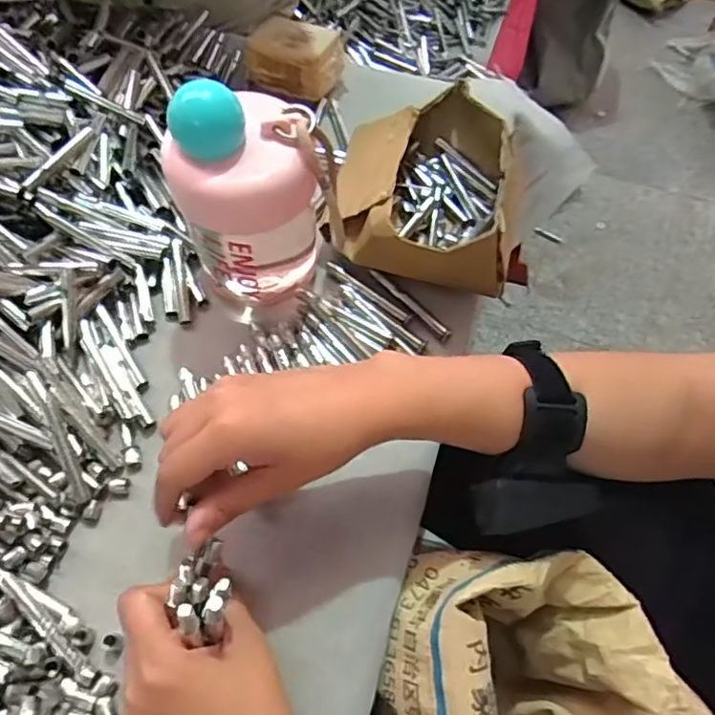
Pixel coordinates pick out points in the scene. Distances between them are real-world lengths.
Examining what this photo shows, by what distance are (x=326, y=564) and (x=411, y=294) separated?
0.672ft

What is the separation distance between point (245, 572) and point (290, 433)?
124 millimetres

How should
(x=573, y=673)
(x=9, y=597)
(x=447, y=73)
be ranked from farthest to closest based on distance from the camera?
(x=447, y=73) > (x=573, y=673) > (x=9, y=597)

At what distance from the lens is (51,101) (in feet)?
1.576

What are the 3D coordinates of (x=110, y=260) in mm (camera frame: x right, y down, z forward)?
(-177, -69, 434)

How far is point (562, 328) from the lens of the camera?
4.081ft

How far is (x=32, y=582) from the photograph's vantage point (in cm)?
34.9

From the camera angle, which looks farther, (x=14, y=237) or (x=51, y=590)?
(x=14, y=237)

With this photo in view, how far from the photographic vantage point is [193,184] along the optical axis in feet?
1.136

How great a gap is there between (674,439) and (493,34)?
0.896 meters

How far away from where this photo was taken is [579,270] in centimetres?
137.2

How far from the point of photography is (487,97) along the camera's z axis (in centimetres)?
59.4

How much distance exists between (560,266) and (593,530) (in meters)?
1.073

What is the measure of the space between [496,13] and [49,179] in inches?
34.22

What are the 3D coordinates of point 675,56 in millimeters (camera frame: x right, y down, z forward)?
(1013, -959, 1932)

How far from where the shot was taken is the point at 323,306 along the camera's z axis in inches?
16.62

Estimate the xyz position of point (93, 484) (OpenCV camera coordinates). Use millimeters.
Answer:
(-166, 80, 381)

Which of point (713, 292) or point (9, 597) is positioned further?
point (713, 292)

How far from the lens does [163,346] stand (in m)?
0.439

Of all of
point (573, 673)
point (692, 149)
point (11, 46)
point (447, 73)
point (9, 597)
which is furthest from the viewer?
point (692, 149)

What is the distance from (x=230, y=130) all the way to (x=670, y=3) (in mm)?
2312

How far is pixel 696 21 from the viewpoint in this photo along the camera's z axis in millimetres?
2052

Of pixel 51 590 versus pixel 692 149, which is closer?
pixel 51 590
